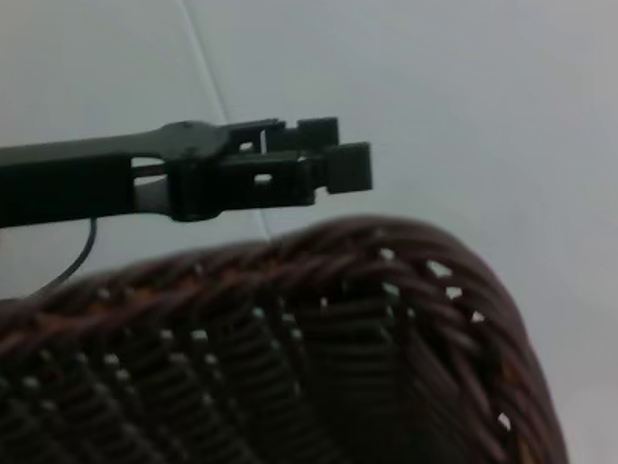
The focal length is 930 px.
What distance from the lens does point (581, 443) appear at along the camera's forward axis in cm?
55.9

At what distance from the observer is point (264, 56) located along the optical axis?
0.584 m

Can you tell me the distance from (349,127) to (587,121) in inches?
5.74

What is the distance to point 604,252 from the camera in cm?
50.6

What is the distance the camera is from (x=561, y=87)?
0.485 m

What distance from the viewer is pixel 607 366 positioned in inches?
20.87

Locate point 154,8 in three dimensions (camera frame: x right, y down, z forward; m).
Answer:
(-0.105, -0.153, 0.630)

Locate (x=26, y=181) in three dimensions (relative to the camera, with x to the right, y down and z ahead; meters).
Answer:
(-0.113, -0.020, 0.373)

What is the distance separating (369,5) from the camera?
0.525m

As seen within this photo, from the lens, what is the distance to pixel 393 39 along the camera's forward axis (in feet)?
1.726

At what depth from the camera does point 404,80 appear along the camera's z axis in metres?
0.533

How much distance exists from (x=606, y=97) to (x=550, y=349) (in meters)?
0.155

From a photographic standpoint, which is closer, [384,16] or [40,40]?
[384,16]

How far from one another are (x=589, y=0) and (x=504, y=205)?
12.4cm

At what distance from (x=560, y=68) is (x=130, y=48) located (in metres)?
0.317

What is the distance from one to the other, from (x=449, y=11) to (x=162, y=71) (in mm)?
230

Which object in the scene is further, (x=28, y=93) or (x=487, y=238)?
(x=28, y=93)

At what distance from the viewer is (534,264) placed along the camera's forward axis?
0.533 meters

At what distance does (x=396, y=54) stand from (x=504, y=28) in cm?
6.7

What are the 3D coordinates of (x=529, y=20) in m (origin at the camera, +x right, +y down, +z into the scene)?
(0.114, -0.109, 0.480)
